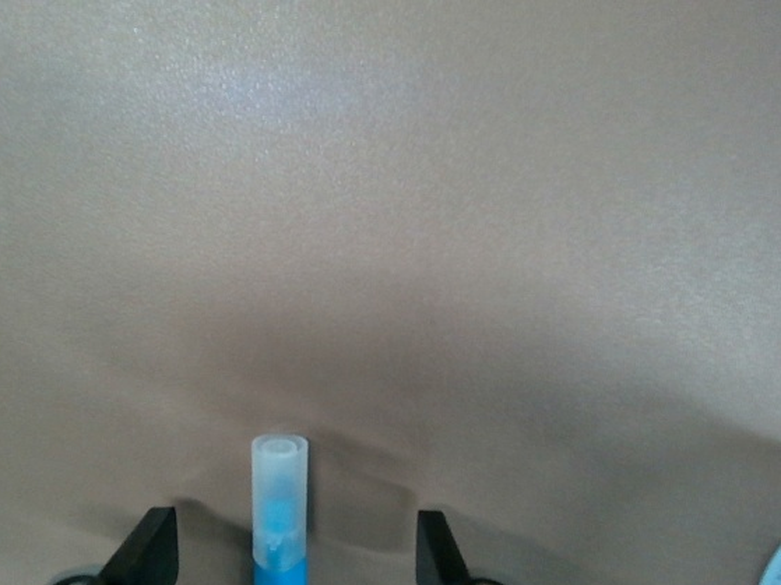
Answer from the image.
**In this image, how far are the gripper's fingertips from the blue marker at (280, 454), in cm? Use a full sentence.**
The distance from the fingertips to the blue marker at (280, 454) is 3.2 cm.

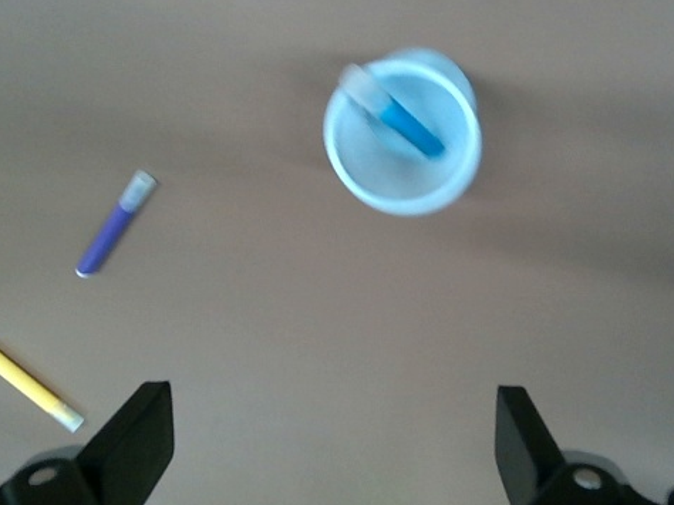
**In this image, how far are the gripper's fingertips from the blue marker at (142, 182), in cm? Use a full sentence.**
The distance from the fingertips to the blue marker at (142, 182) is 36.6 cm.

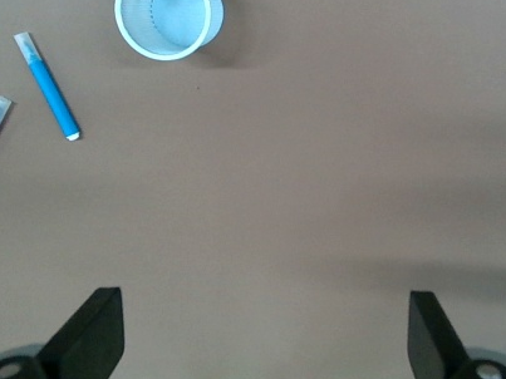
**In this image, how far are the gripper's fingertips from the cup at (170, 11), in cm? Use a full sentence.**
The distance from the fingertips to the cup at (170, 11) is 44.6 cm.

